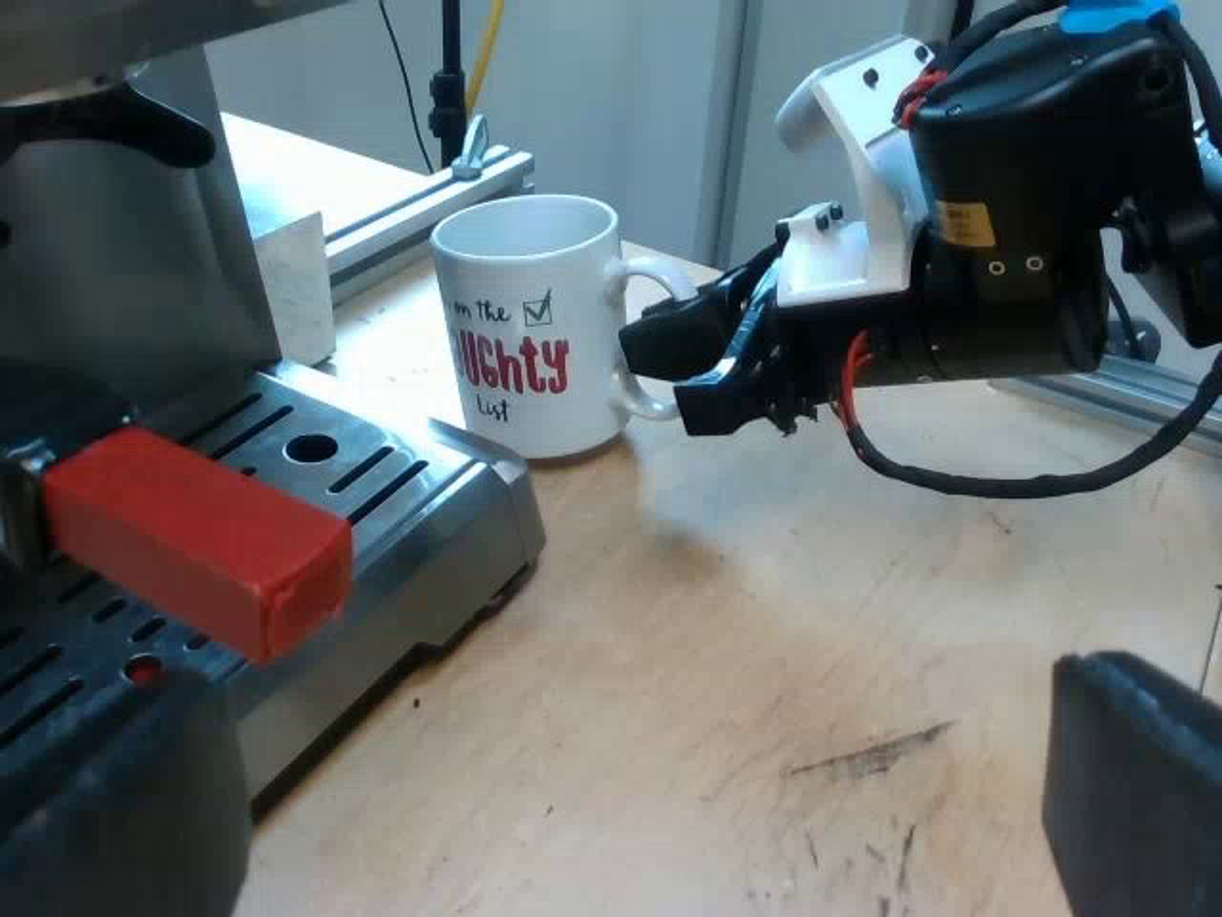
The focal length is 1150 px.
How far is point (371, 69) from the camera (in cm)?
159.9
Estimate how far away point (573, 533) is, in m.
0.492
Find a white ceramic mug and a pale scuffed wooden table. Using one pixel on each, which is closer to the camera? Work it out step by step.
White ceramic mug: pixel (526, 335), depth: about 47.4 cm
Pale scuffed wooden table: pixel (764, 726), depth: about 41.1 cm
Comparison: 41.1 < 47.4
Closer to the camera: pale scuffed wooden table
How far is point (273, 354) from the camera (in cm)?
48.5
